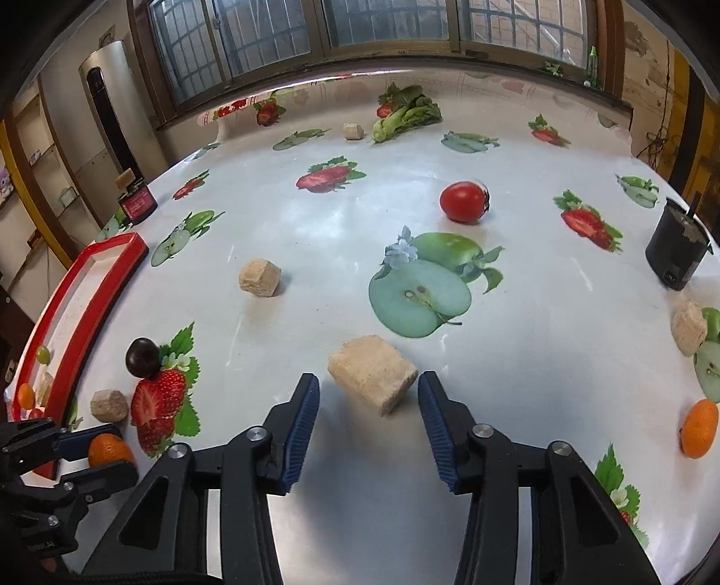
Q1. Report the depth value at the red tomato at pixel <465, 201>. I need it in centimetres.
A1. About 17.9 cm.

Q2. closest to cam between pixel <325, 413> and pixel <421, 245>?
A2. Pixel <325, 413>.

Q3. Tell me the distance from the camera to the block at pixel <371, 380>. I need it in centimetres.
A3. About 10.8 cm.

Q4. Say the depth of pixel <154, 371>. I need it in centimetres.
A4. About 14.4 cm.

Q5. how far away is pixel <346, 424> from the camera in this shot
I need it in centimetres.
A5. About 12.1 cm.

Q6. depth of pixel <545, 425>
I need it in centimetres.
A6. About 10.4 cm.

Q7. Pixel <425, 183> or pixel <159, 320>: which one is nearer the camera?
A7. Pixel <159, 320>.

